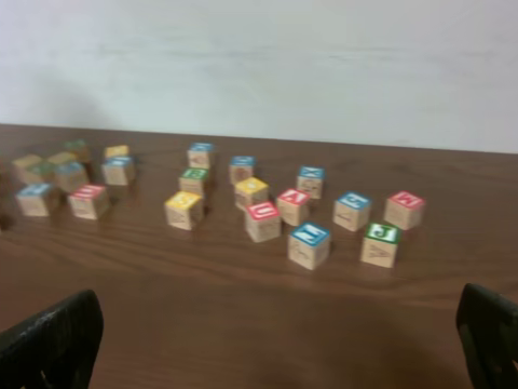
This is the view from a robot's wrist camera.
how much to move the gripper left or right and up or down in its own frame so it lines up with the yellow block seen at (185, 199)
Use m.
You'd move 0.103 m left and 0.101 m down.
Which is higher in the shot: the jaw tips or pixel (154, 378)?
The jaw tips are higher in the shot.
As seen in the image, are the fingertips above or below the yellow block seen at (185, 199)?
The fingertips appear below the yellow block seen at (185, 199) in the image.
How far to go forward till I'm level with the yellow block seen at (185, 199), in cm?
The yellow block seen at (185, 199): 28.8 cm.
